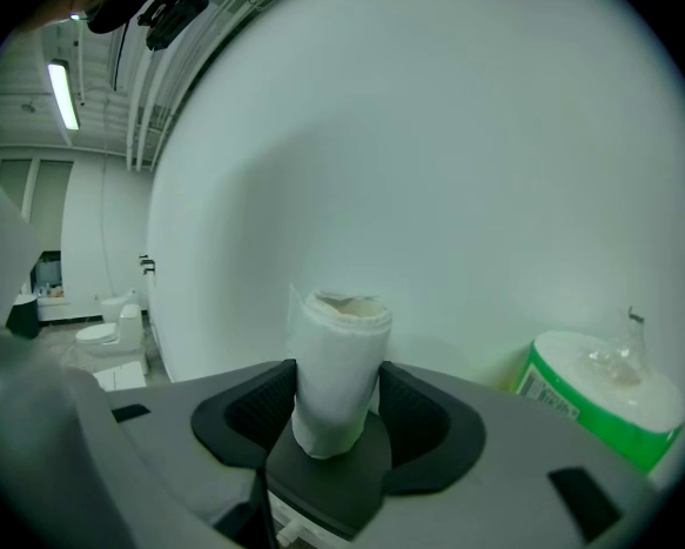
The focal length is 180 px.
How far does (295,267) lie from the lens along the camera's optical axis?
0.169 m

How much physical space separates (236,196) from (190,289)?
26.2 cm

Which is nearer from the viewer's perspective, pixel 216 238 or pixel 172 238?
pixel 216 238

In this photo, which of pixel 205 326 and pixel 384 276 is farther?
pixel 205 326

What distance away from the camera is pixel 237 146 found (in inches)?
8.64

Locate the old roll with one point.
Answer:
(338,360)

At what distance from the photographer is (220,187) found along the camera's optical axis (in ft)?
0.806

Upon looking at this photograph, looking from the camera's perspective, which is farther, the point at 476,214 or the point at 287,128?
the point at 287,128

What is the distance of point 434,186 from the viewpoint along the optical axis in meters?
0.103

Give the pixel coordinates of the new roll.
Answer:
(603, 400)

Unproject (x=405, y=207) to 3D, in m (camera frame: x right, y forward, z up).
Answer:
(0.044, 0.114, 0.046)

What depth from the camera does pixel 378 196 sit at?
12.3cm

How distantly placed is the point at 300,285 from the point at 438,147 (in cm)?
16.1

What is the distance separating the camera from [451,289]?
0.104 m

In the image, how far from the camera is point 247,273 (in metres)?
0.215

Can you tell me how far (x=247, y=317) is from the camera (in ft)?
0.731

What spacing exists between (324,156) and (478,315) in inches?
6.90

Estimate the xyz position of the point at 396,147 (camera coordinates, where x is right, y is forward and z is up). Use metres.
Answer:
(0.041, 0.113, 0.094)

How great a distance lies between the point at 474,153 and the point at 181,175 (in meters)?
0.598
